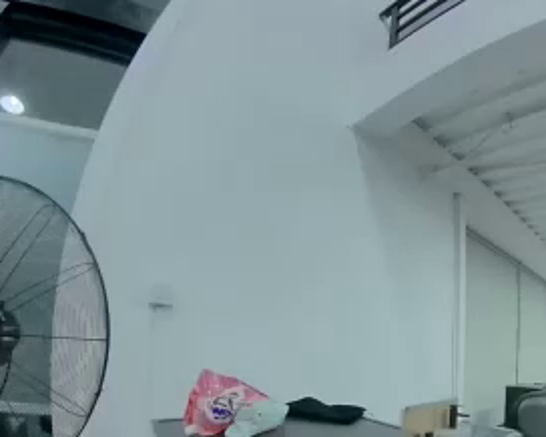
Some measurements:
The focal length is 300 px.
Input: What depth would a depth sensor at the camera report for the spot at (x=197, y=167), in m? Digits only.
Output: 1.5
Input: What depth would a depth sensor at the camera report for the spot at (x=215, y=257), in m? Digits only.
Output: 1.4
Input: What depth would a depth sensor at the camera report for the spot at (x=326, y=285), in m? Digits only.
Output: 1.6
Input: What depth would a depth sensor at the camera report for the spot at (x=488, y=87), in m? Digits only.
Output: 1.6
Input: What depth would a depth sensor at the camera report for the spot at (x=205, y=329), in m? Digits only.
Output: 1.3
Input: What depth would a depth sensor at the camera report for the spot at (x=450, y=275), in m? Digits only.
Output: 2.1
